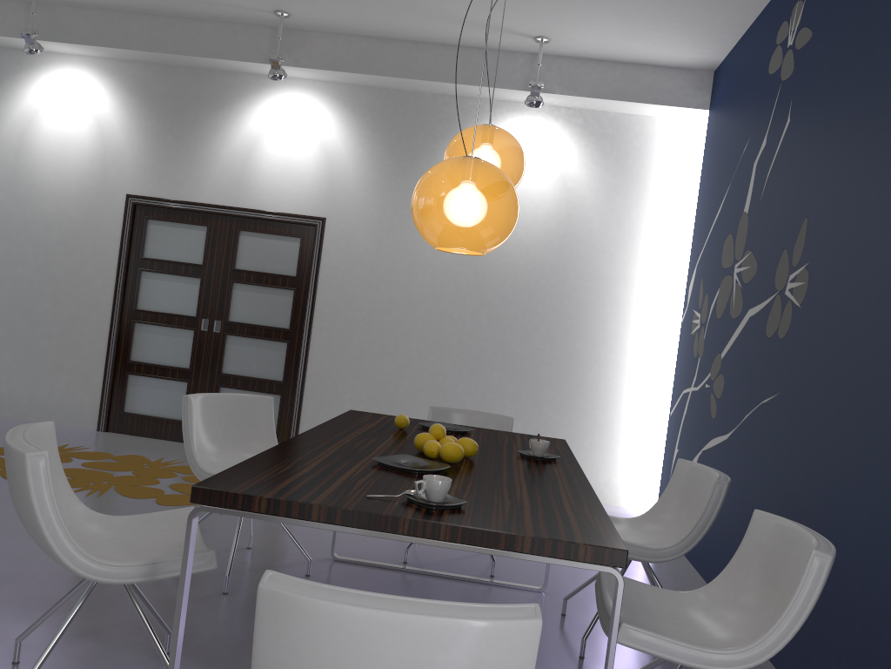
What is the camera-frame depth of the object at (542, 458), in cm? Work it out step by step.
Opposite edges: (518, 453), (559, 458)
True span across the line of sight ~ 17.2 cm
Span in pixels = sqrt((559 - 518)**2 + (458 - 453)**2) = 41 px
Focal length ~ 770 px
Distance from the camera = focal length * true span / span in pixels = 770 * 17.2 / 41 = 323.0 cm
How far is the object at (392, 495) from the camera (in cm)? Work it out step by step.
Opposite edges: (366, 497), (418, 492)
True span across the line of sight ~ 14.4 cm
Span in pixels = sqrt((418 - 366)**2 + (497 - 492)**2) = 52 px
Distance from the camera = focal length * true span / span in pixels = 770 * 14.4 / 52 = 213.2 cm
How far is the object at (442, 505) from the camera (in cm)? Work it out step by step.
Opposite edges: (406, 500), (466, 502)
True span across the line of sight ~ 16.8 cm
Span in pixels = sqrt((466 - 406)**2 + (502 - 500)**2) = 60 px
Distance from the camera = focal length * true span / span in pixels = 770 * 16.8 / 60 = 215.6 cm
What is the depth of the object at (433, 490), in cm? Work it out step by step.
Opposite edges: (414, 484), (451, 484)
True span across the line of sight ~ 10.2 cm
Span in pixels = 451 - 414 = 37 px
Distance from the camera = focal length * true span / span in pixels = 770 * 10.2 / 37 = 212.3 cm
